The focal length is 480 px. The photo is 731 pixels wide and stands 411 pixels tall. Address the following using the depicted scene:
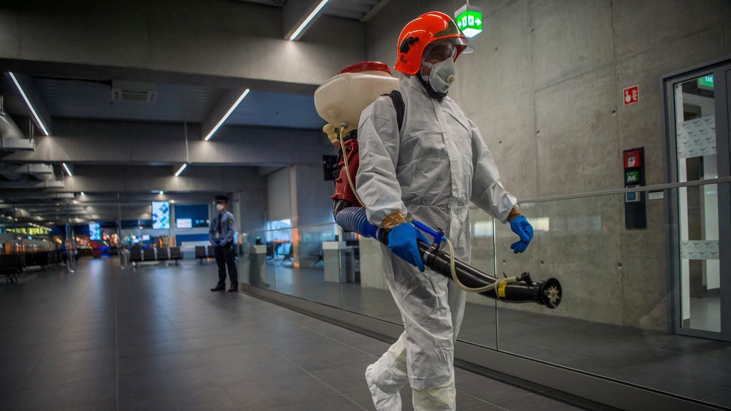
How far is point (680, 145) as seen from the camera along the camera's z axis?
4.09m

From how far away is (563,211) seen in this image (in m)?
3.19

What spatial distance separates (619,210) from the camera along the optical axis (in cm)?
276

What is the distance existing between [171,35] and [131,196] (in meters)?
24.4

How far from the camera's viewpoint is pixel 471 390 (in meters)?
2.94

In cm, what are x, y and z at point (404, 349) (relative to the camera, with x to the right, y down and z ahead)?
(17, 63, 211)

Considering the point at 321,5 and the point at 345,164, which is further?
the point at 321,5

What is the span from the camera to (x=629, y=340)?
105 inches

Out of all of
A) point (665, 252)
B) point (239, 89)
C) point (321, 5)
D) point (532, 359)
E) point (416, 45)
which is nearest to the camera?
point (416, 45)

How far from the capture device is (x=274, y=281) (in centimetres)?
793

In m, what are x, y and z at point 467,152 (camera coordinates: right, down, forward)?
(0.45, -0.23, 2.10)

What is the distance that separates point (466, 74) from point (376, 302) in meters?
3.32

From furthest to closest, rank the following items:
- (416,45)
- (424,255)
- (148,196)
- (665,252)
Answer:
1. (148,196)
2. (665,252)
3. (416,45)
4. (424,255)

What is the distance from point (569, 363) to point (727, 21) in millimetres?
2909

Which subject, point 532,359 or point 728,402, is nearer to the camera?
point 728,402

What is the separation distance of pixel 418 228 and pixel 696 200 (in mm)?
1621

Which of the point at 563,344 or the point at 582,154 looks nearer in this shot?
the point at 563,344

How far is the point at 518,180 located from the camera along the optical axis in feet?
18.5

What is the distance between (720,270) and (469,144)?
138 cm

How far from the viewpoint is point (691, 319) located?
246 centimetres

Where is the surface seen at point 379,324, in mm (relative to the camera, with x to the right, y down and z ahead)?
(140, 1158, 4688)

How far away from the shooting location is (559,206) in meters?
3.23

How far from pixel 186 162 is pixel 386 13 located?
31.4ft
